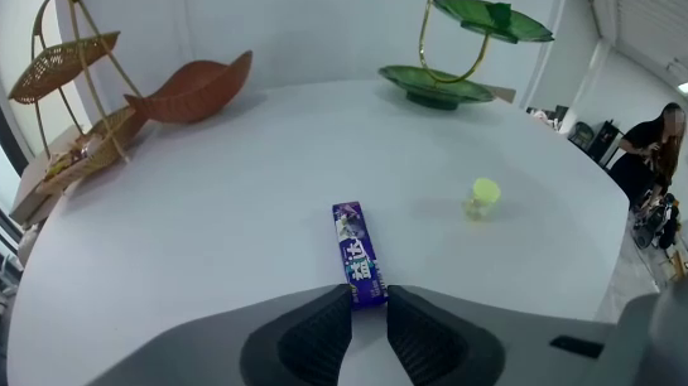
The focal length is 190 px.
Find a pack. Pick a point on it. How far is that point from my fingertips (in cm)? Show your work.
Where the fingertips would meet: pixel (381, 280), depth ≈ 11.0 cm
Pack: pixel (359, 247), depth ≈ 12.8 cm
Ahead = object depth − fingertip depth = 12.8 − 11.0 = 1.8 cm
Right of the fingertips ≈ -1.4 cm
Down from the fingertips ≈ -1.6 cm
Distance = √(ahead² + right² + down²) = √(1.8² + (-1.4)² + (-1.6)²) = 2.8 cm
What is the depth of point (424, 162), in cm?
21.2
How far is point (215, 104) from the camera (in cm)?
24.0
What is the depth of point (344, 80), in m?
0.566
